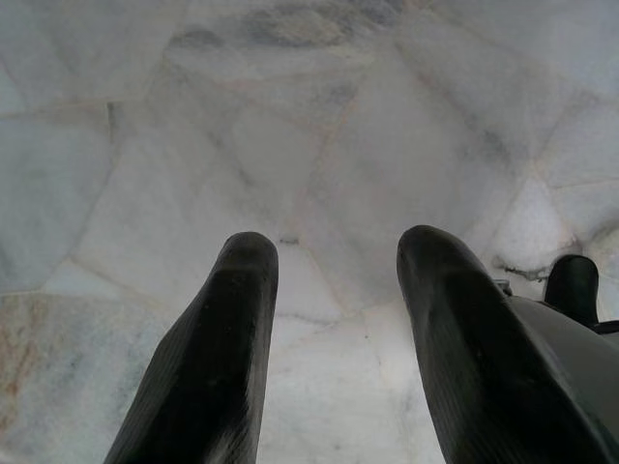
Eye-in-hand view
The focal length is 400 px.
the spot at pixel (135,213) depth from viewpoint (cm) ... 67.1
range to the spot at pixel (461,260) (cm) ... 8.1
range to the spot at pixel (511,263) (cm) ... 62.0
the spot at pixel (229,114) observed depth (cm) ... 65.1
the spot at pixel (352,358) distance to camera (cm) ... 64.3
3D dist the spot at pixel (352,358) to the spot at pixel (229,114) (cm) ... 45.3
the spot at pixel (581,157) z-depth (cm) ... 61.0
